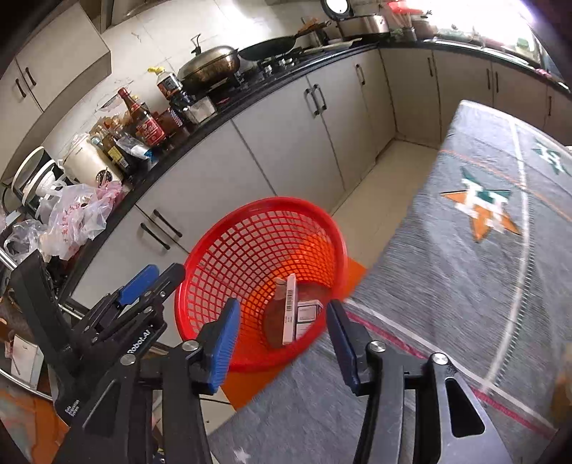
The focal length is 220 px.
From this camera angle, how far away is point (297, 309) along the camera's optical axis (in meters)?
0.328

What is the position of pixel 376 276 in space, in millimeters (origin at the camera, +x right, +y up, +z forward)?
(78, -25, 168)

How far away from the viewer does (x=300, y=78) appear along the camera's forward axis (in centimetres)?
67.5

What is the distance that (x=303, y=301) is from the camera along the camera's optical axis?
1.105ft

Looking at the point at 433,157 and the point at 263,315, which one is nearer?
the point at 263,315

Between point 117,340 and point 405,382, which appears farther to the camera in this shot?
point 117,340

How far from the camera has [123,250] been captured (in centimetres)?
54.0

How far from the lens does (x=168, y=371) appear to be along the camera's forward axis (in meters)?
0.061

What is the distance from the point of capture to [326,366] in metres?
0.144

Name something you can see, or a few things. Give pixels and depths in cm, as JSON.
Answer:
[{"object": "table", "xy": [465, 285], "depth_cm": 13.0}]

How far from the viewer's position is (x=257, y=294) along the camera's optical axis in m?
0.373

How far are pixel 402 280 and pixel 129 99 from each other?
0.880 metres

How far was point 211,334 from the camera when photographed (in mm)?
89

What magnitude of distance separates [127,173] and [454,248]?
912 mm

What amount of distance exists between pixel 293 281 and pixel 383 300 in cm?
20.3

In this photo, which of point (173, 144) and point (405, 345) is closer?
point (405, 345)

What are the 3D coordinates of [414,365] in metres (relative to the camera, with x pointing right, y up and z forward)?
(0.053, -0.048, 0.067)

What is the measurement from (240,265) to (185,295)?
0.340ft
